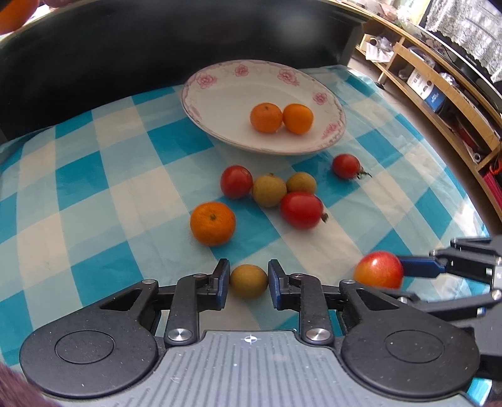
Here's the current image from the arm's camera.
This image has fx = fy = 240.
[request] Suppose the loose mandarin @ (x=212, y=223) is dragged straight away from the oblong tomato @ (x=301, y=210). Which way does it move in the camera's view, right or left?
[reply] left
[request] Would a robot that believes the cherry tomato @ (x=236, y=182) is further right than the stemmed tomato @ (x=346, y=166) in this view be mistaken?
[reply] yes
[request] Which is horizontally closer to the left edge of the image, the stemmed tomato @ (x=346, y=166) or the small brown longan @ (x=248, y=281)?
[reply] the small brown longan
[request] If x runs from the photo's left edge rightward, is the loose mandarin @ (x=212, y=223)'s x minus the oblong tomato @ (x=301, y=210)'s x negative?
[reply] yes
